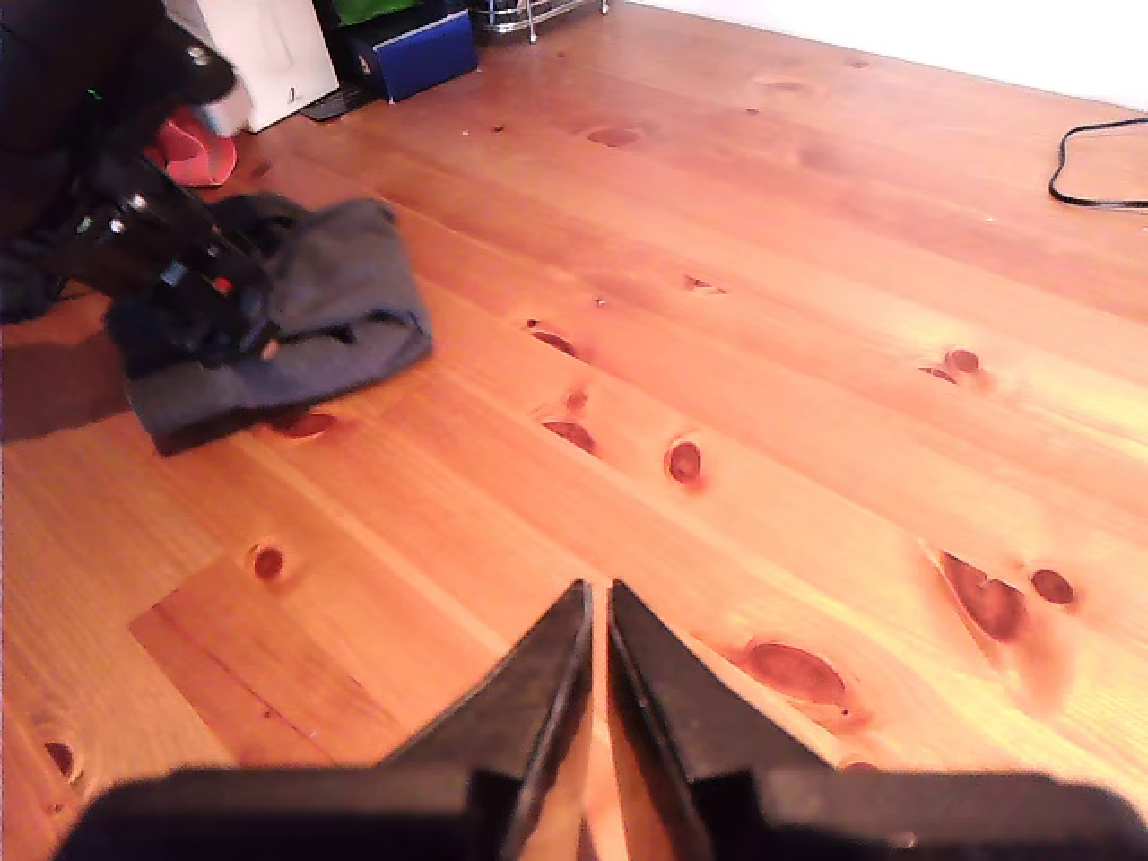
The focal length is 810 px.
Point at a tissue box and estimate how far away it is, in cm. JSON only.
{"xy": [417, 49], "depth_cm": 67.8}
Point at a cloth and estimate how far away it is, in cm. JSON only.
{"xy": [348, 313], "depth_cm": 42.5}
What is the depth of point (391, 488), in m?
0.381
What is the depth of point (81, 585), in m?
0.358
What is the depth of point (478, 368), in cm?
43.6
